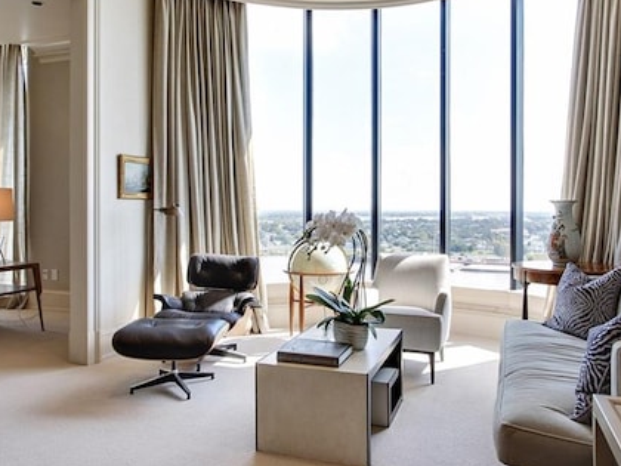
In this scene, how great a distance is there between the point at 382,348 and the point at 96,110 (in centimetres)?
275

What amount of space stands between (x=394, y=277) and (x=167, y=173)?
2.18 metres

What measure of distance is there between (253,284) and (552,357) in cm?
231

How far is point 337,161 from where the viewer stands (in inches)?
199

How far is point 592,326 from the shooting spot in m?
2.81

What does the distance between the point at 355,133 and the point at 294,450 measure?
329 cm

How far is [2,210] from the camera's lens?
476cm

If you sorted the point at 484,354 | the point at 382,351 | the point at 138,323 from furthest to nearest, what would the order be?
the point at 484,354 → the point at 138,323 → the point at 382,351

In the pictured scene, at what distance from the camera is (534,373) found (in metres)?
2.22

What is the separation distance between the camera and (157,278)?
4.50 meters

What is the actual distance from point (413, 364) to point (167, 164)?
2.68 m

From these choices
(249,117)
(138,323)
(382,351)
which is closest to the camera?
(382,351)

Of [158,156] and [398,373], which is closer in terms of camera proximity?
[398,373]

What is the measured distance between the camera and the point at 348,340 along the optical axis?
8.77 feet

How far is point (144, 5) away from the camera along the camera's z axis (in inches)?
171

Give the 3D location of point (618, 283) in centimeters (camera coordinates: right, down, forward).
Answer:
(172, 28, 283)

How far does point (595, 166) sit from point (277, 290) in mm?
3019

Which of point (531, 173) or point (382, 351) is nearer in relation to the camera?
point (382, 351)

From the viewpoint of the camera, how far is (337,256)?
418 cm

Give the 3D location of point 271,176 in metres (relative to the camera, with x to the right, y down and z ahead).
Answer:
(-0.40, -0.58, 5.16)

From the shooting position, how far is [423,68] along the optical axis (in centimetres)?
477

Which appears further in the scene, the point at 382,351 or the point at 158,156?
the point at 158,156

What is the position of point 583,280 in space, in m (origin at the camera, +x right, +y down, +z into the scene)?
(1.63, 0.28, 3.02)
